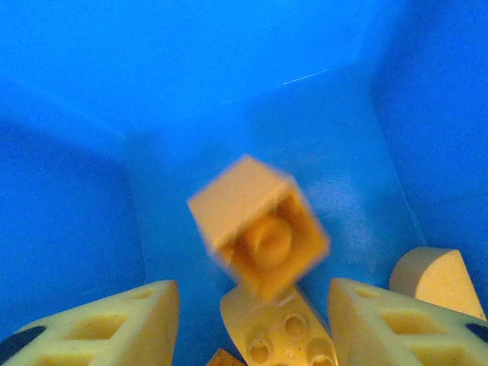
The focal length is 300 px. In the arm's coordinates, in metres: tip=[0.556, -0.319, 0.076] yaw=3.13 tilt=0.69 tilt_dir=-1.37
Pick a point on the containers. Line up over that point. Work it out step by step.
Containers: at (229, 61)
Where the gripper would land: (262, 287)
Offset right in the image ≈ -0.010 m
Offset up in the image ≈ 0.089 m
Image right, in the arm's axes = (cos(yaw), sin(yaw)) = (cos(3.13), sin(3.13)) = (-1.000, 0.012)
Image up, in the arm's axes = (-sin(yaw), cos(yaw)) = (-0.012, -1.000)
Move = offset right × image right + offset up × image up = -0.010 × (-1.000, 0.012) + 0.089 × (-0.012, -1.000) = (0.009, -0.089) m
Goal = tip + move = (0.556, -0.319) + (0.009, -0.089) = (0.565, -0.408) m
Length of the move = √(0.009² + (-0.089)²) = 0.089 m
Lined up already (within 0.02 m)? 0.089 ≥ 0.02, so no
